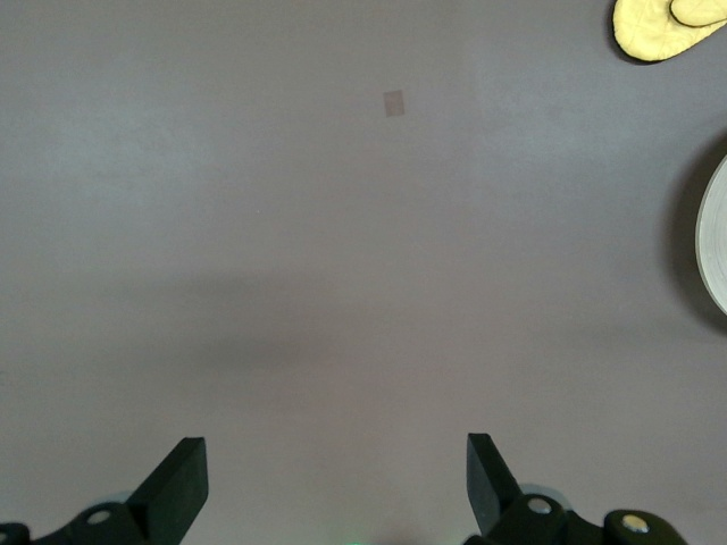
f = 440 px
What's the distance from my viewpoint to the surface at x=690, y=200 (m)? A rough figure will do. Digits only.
0.55
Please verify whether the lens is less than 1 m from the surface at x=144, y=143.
yes
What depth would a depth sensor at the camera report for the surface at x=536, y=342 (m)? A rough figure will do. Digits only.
0.59
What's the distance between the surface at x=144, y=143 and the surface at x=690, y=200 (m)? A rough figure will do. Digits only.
0.70
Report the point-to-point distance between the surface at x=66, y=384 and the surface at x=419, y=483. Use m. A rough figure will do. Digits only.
0.54
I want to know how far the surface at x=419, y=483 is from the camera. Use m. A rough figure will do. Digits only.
0.64
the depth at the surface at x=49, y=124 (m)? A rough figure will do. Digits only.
0.57
